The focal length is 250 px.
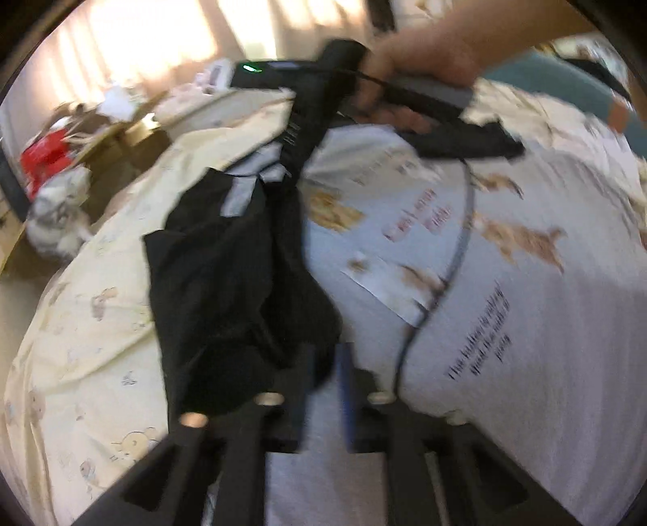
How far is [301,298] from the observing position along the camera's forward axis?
18.4 centimetres

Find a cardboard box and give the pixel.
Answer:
(101, 137)

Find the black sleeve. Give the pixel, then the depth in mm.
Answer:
(227, 275), 182 mm

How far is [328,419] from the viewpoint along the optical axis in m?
0.142

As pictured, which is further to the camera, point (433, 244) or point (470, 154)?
point (470, 154)

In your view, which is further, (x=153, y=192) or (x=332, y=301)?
(x=153, y=192)

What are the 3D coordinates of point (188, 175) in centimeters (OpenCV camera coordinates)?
(-21.8, -16.8, 33.4)

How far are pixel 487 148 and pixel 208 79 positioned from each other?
1.179 metres

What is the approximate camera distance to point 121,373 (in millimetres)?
181

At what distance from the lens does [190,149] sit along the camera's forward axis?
369mm

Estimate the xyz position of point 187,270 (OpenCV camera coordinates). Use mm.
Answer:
(-111, -8, 182)

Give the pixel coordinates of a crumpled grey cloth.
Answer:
(57, 214)

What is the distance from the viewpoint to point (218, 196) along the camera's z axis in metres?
0.282

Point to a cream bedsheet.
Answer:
(93,336)

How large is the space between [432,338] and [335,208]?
0.508ft

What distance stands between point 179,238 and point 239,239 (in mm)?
60

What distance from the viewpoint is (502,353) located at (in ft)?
0.441

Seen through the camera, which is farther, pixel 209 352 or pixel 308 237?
pixel 308 237

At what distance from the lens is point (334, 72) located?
4.49 inches

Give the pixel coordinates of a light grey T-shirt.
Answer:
(506, 251)

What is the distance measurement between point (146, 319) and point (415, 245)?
27.3 centimetres

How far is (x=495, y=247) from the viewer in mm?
185
